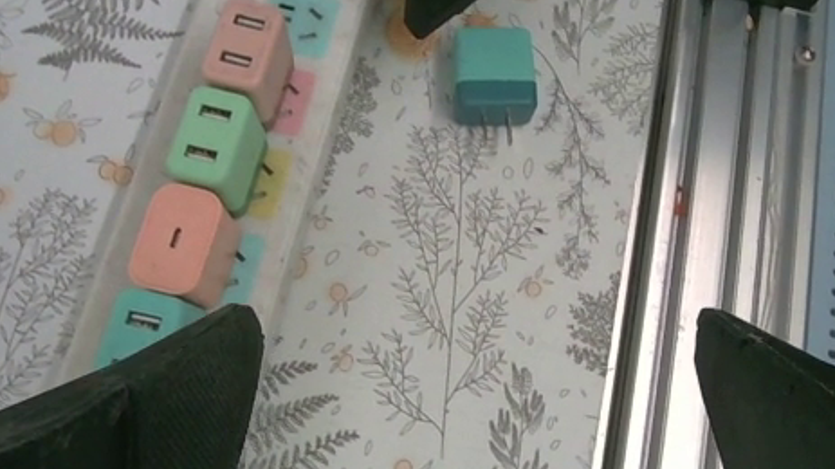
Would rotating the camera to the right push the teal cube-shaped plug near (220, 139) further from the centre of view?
Yes.
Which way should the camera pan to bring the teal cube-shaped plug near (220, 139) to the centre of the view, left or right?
Left.
